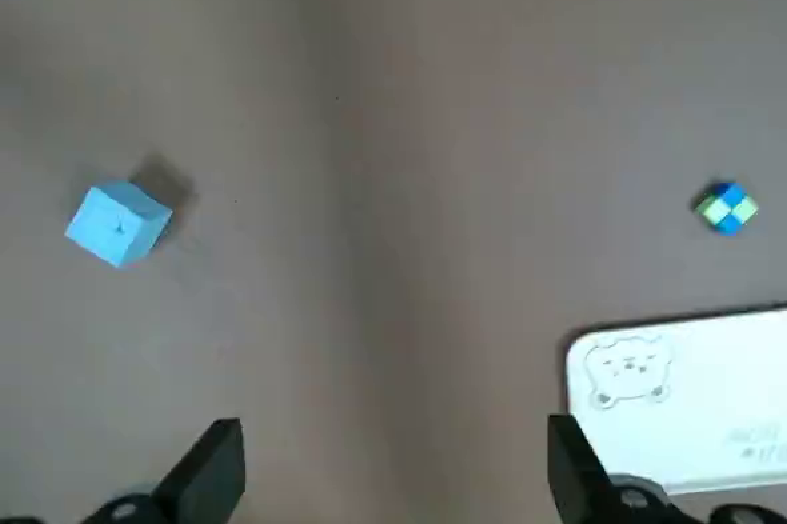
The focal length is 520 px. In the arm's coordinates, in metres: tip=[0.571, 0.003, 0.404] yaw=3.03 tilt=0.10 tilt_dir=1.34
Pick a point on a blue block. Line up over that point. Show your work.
Blue block: at (116, 223)
Spot straight below the gripper: (425, 210)
Offset right in the picture ≈ -0.296 m
Offset up in the picture ≈ 0.000 m
Picture right, in the arm's axes = (cos(yaw), sin(yaw)) = (cos(3.03), sin(3.03)) = (-0.994, 0.111)
Picture up, in the arm's axes = (-sin(yaw), cos(yaw)) = (-0.111, -0.994)
Move = offset right × picture right + offset up × picture up = -0.296 × (-0.994, 0.111) + 0.000 × (-0.111, -0.994) = (0.294, -0.033) m
New position = tip + move = (0.571, 0.003) + (0.294, -0.033) = (0.865, -0.030) m
Length of the move = √(0.294² + (-0.033)²) = 0.296 m
Lined up before moving (within 0.02 m)? 0.296 ≥ 0.02, so no
